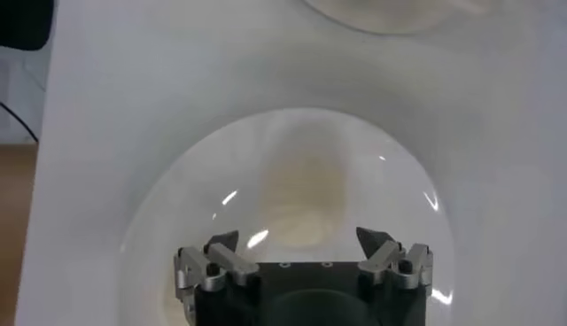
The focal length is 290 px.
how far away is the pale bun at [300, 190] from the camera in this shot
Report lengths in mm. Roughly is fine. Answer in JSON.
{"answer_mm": 279}

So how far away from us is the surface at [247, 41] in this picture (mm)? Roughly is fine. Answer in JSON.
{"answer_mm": 272}

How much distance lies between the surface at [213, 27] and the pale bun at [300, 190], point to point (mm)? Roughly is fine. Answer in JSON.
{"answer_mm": 169}

